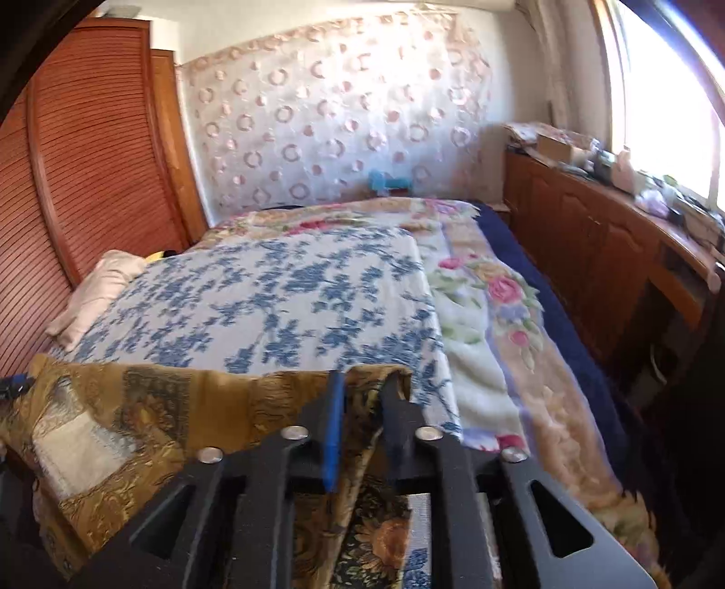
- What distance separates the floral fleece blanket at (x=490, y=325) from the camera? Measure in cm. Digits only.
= 61.2
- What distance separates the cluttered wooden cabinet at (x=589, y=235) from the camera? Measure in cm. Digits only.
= 92.1
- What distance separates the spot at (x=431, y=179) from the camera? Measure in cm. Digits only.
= 180.9
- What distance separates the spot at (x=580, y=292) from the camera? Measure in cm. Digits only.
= 105.5
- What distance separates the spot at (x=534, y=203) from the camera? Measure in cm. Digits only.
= 137.4
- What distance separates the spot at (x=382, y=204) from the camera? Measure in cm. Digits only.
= 130.7
